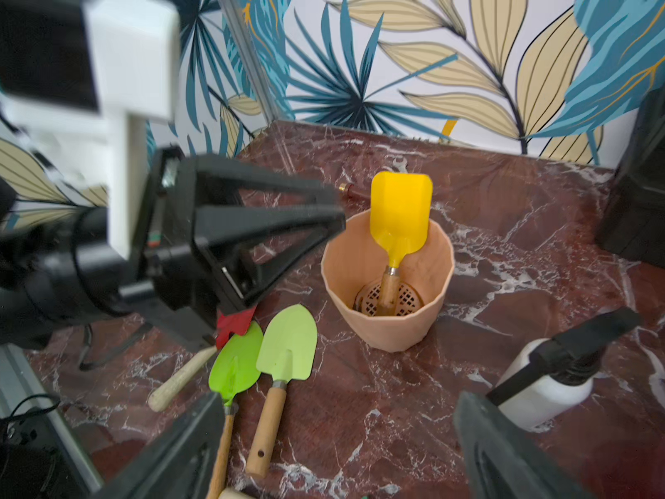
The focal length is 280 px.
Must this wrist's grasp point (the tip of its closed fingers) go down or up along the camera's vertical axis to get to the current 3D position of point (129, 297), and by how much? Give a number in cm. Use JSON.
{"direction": "up", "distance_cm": 3.1}

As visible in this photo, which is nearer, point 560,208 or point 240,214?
point 240,214

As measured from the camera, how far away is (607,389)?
287mm

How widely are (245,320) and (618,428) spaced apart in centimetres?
43.7

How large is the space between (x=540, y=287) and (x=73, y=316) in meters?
0.461

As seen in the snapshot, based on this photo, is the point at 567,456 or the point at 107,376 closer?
the point at 567,456

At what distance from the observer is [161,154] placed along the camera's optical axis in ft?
0.521

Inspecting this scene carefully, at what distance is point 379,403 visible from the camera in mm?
326

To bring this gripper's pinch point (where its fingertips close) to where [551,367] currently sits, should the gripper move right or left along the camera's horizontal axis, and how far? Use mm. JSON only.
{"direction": "right", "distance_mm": 117}

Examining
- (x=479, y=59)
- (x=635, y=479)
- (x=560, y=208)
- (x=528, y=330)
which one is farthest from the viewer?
(x=479, y=59)

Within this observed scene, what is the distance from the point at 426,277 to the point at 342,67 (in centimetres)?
50.0

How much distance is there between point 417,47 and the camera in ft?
1.693

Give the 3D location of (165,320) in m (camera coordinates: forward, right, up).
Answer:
(0.132, -0.077, -0.031)

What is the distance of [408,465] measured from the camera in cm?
28.8

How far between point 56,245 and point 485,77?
0.608m

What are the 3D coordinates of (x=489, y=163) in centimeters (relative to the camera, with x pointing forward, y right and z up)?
(51.7, 29.6, 15.1)

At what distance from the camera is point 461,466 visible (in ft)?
0.910

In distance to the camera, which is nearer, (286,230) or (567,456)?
(286,230)

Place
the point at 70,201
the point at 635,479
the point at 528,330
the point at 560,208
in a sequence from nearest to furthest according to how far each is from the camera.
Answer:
the point at 635,479, the point at 528,330, the point at 560,208, the point at 70,201

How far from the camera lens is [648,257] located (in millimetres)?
337

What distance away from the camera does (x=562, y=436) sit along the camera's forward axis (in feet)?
0.897

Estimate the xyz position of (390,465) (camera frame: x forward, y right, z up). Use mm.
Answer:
(291, 60, -207)

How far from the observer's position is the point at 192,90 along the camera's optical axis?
2.162 feet

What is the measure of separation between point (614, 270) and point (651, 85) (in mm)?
262

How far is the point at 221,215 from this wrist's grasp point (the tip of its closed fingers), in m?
0.094

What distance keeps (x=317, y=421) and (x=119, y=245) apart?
0.949ft

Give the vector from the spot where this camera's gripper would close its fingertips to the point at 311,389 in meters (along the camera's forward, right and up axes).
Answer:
(0.257, -0.028, -0.113)
